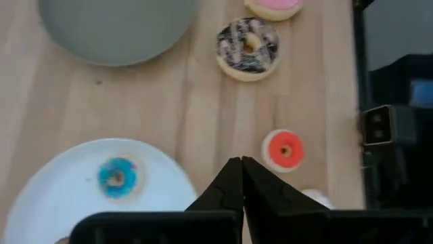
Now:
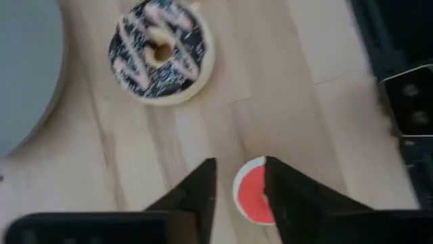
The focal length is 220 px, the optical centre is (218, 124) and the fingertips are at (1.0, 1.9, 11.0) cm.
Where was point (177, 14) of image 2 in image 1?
[269, 32]
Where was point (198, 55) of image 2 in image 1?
[272, 58]
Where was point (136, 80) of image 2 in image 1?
[232, 56]
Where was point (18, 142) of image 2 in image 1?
[129, 63]
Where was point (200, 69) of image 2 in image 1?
[271, 66]
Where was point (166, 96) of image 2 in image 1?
[245, 72]
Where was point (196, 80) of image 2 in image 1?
[265, 71]
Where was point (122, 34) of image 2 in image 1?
[232, 28]
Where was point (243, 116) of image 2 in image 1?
[280, 106]
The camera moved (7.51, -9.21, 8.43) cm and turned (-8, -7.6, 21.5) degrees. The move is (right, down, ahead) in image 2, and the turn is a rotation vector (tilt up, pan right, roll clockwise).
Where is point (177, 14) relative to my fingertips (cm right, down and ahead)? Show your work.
Same point in image 1: (269, 32)
Lens distortion: small
With the camera's turn undone = (269, 32) rotated by (8, 7.6, -21.5) degrees = (257, -29)
Shift in x = 257 - 177 = 80 px
Pixels from centre = 257 - 218 = 39 px
Depth = (focal length · move right - pixels from centre · move ahead) / shift = (220 · 7.51 - 39 · 8.43) / 80 = (1652.2 - 328.77) / 80 = 1323.43 / 80 = 16.5 cm
Right of the camera = (x - centre x) · depth / focal length = (177 - 218) · 16.5 / 220 = -3.1 cm
Down from the camera = (y - centre y) · depth / focal length = (14 - 124) · 16.5 / 220 = -8.2 cm
From the fingertips = (right, down, depth) - fingertips = (-3.1, -8.2, 16.5) - (1.0, 1.9, 11.0) = (-4.1, -10.1, 5.5) cm
Is that point where the fingertips would close? no
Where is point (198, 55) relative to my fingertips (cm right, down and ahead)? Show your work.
Same point in image 1: (272, 58)
Lens distortion: small
With the camera's turn undone = (272, 58) rotated by (8, 7.6, -21.5) degrees = (270, -2)
Shift in x = 270 - 198 = 72 px
Pixels from centre = 270 - 218 = 52 px
Depth = (focal length · move right - pixels from centre · move ahead) / shift = (220 · 7.51 - 52 · 8.43) / 72 = (1652.2 - 438.36) / 72 = 1213.84 / 72 = 16.9 cm
Right of the camera = (x - centre x) · depth / focal length = (198 - 218) · 16.9 / 220 = -1.5 cm
Down from the camera = (y - centre y) · depth / focal length = (55 - 124) · 16.9 / 220 = -5.3 cm
From the fingertips = (right, down, depth) - fingertips = (-1.5, -5.3, 16.9) - (1.0, 1.9, 11.0) = (-2.5, -7.2, 5.9) cm
Is that point where the fingertips would close? no
